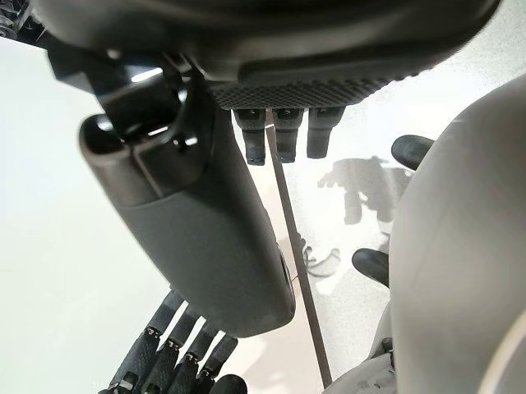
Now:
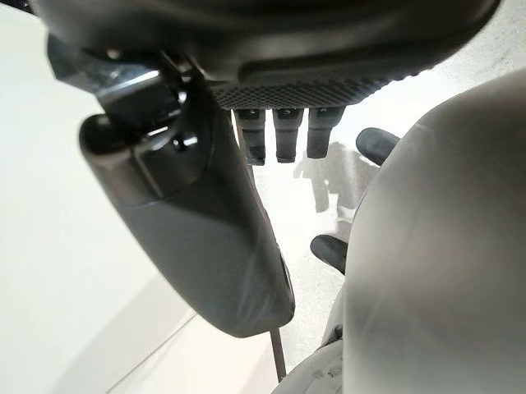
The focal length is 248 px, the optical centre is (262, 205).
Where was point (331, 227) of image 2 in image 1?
[373, 240]
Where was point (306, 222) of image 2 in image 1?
[345, 237]
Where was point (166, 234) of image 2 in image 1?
on the gripper
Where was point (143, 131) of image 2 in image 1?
on the gripper
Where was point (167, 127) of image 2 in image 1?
on the gripper
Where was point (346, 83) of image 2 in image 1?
on the gripper
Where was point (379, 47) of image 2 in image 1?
on the gripper
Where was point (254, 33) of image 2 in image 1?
on the gripper
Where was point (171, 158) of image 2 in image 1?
on the gripper
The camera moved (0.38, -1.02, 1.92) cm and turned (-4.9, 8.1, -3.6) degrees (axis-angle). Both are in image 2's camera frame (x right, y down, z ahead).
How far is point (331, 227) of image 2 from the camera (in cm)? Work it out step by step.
Same point in image 1: (373, 240)
Lens distortion: small
With the camera's turn undone = (373, 240) rotated by (4.9, -8.1, 3.6) degrees = (331, 223)
Shift in y = 223 - 227 = -4 px, too small to triangulate
Depth by eye: about 66.0 cm
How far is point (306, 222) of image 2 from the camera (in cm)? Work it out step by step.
Same point in image 1: (345, 237)
Lens distortion: small
With the camera's turn undone = (345, 237) rotated by (4.9, -8.1, 3.6) degrees = (306, 219)
Shift in y = 219 - 222 = -3 px, too small to triangulate
Depth by eye: about 68.4 cm
